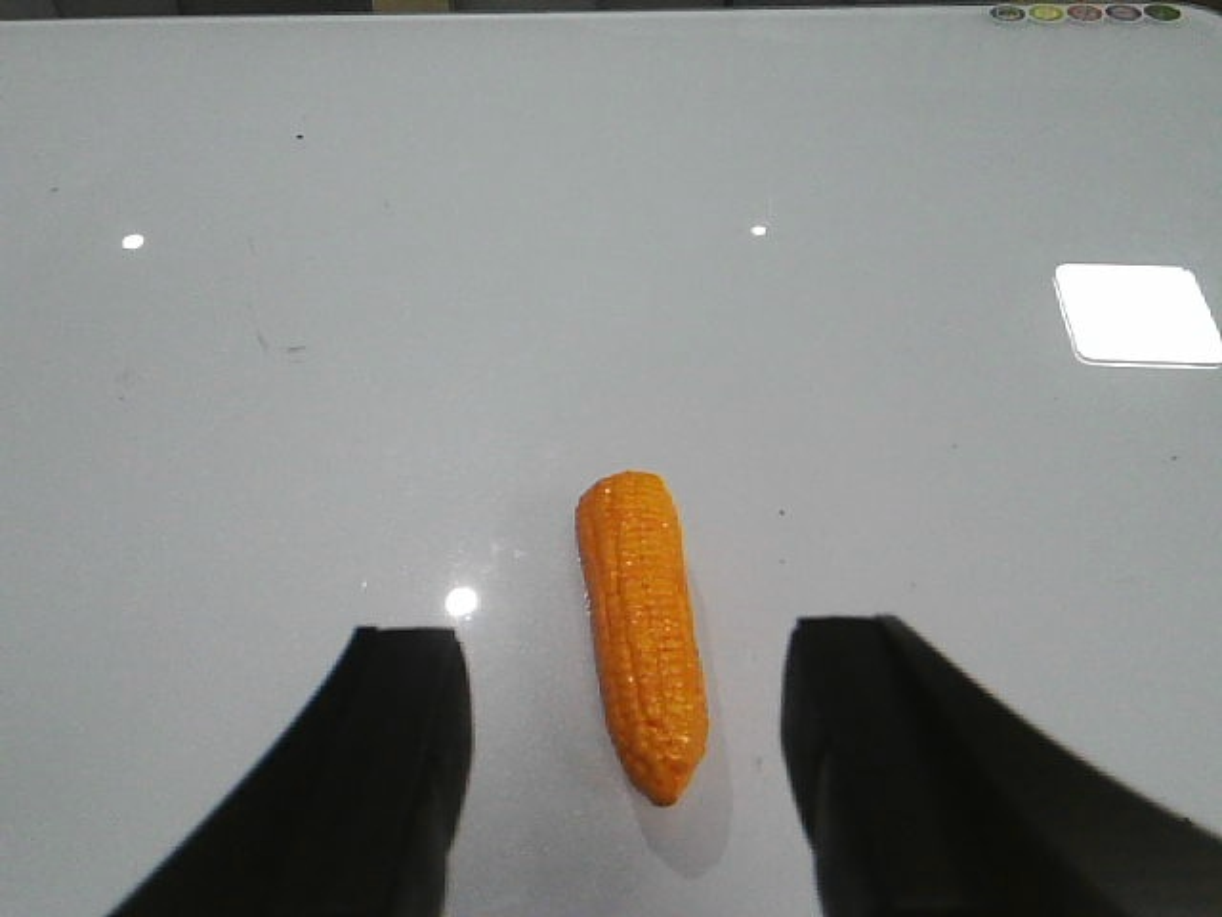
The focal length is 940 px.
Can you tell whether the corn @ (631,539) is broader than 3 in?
No.

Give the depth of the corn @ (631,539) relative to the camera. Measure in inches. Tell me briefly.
The corn @ (631,539) is at a depth of 14.8 in.

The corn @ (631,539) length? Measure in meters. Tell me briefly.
End to end, the corn @ (631,539) spans about 0.130 m.

